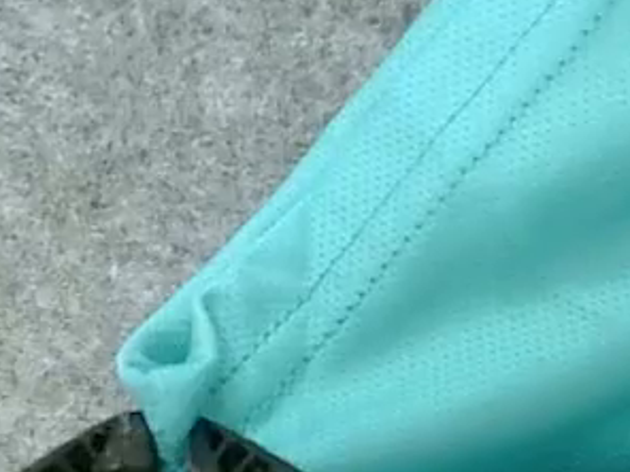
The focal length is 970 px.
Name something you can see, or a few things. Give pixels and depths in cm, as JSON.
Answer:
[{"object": "teal shirt", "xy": [584, 262], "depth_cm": 14.5}]

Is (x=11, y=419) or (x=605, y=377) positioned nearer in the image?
(x=605, y=377)

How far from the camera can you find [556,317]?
0.479 feet

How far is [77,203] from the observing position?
6.39 inches

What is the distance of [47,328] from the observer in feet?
0.55

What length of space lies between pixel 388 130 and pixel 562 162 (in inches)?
0.96

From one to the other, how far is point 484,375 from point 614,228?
0.092 feet

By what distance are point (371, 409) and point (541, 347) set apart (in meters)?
0.03

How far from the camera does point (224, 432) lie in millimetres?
130

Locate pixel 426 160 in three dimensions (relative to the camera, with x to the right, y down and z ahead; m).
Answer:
(0.016, -0.011, 0.141)

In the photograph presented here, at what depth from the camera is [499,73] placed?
0.14m

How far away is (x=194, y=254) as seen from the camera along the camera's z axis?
0.16 m

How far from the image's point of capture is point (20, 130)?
0.524ft

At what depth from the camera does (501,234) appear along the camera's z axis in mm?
142

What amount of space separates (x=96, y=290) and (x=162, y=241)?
0.049 feet

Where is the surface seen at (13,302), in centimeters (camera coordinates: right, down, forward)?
(-5.3, 1.2, 16.7)

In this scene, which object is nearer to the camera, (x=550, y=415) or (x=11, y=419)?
(x=550, y=415)
